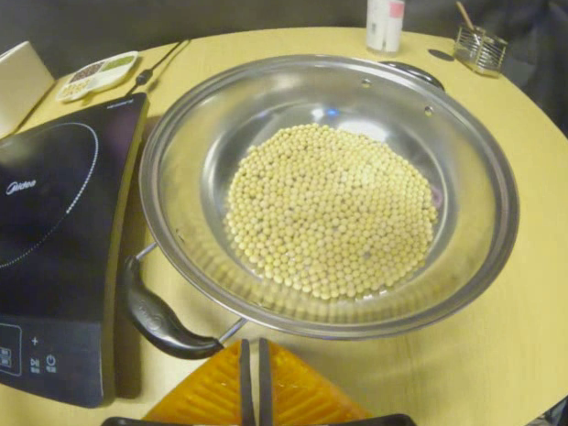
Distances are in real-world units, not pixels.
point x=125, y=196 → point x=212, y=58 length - 15.1 inches
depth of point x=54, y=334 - 5.3 inches
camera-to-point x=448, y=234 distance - 8.4 inches
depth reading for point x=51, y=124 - 10.7 inches
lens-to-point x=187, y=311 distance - 8.0 inches
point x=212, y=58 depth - 17.8 inches
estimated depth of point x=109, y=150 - 9.3 inches
